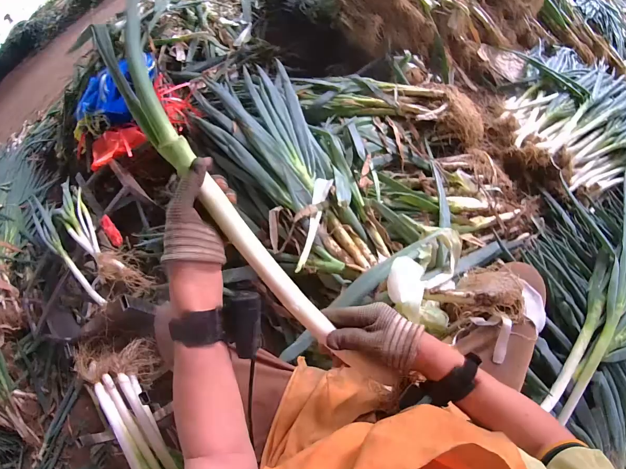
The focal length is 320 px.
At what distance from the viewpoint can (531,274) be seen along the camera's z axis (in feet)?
1.58

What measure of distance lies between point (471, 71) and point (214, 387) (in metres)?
1.49

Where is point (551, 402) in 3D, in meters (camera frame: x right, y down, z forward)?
(0.464, 0.323, 0.439)

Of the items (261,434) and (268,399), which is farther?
(268,399)

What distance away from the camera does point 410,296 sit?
50.6 cm

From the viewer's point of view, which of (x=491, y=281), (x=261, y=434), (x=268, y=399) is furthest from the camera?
(x=491, y=281)

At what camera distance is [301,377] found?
18.16 inches

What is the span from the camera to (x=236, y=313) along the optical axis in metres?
0.33

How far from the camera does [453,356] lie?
12.65 inches

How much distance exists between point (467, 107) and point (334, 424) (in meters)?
1.01

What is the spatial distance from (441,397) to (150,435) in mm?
729

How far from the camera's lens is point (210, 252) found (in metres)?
0.34

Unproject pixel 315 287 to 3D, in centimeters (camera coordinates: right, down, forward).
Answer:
(0.4, 12.8, 76.9)

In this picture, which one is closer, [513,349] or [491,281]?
[513,349]

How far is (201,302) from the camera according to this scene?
315 mm

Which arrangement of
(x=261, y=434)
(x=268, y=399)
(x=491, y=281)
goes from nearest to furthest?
1. (x=261, y=434)
2. (x=268, y=399)
3. (x=491, y=281)

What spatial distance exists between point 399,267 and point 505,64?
4.546 ft

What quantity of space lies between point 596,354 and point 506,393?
0.42 meters

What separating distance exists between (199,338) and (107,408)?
627 millimetres

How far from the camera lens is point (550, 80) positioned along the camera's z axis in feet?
3.42

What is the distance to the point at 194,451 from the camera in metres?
0.26

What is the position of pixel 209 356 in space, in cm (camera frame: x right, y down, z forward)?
(-10.7, 12.1, 29.8)
